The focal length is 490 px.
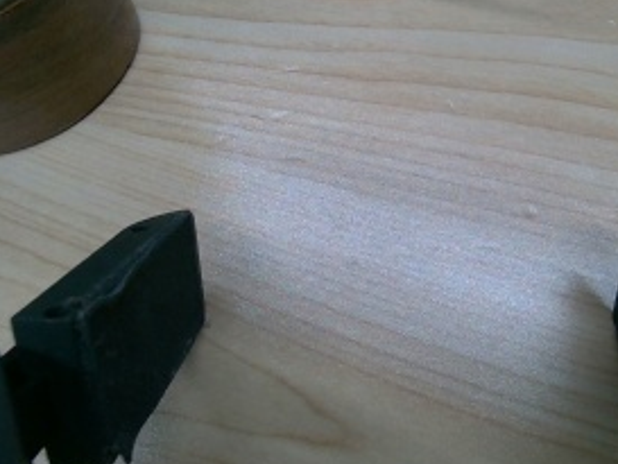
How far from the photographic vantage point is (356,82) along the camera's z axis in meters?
0.13

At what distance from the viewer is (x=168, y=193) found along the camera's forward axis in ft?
0.39

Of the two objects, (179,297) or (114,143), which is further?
(114,143)

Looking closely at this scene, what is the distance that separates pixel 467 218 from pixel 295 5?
80mm

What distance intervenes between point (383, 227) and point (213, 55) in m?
0.07

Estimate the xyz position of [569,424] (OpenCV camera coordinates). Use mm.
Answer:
(49, 36, 87)

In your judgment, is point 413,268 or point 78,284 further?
point 413,268

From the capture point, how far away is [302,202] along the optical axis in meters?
0.11

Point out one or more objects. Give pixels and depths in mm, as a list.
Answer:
- steel cup (1,75): 111 mm

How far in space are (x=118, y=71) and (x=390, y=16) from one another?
7.4cm

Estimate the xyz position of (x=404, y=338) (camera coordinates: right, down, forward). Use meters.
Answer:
(0.019, 0.021, 0.098)

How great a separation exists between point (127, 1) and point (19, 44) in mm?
38

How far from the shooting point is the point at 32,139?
0.411 ft

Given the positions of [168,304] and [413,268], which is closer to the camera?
[168,304]

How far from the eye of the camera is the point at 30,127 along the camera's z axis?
0.12 m

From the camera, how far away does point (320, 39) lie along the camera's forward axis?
0.440 feet

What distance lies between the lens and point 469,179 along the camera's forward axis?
111mm

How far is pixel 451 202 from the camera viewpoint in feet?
0.36
